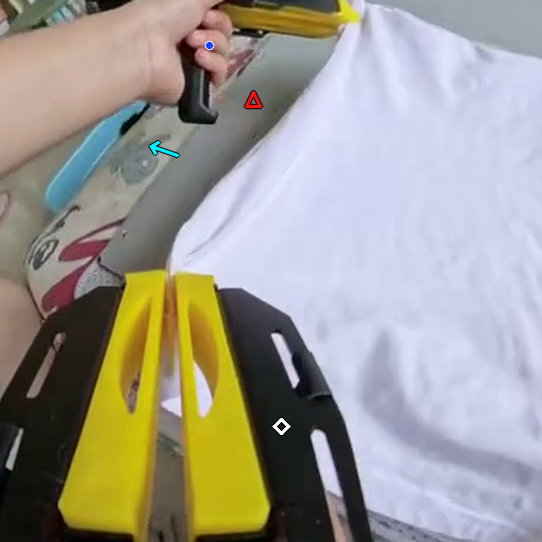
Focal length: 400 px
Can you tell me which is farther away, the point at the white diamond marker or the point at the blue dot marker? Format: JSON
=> {"value": "point at the blue dot marker"}
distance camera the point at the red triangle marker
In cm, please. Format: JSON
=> {"value_cm": 44.8}
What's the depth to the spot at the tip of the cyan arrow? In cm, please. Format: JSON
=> {"value_cm": 47.6}
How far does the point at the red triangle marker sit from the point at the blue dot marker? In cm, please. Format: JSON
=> {"value_cm": 19.1}
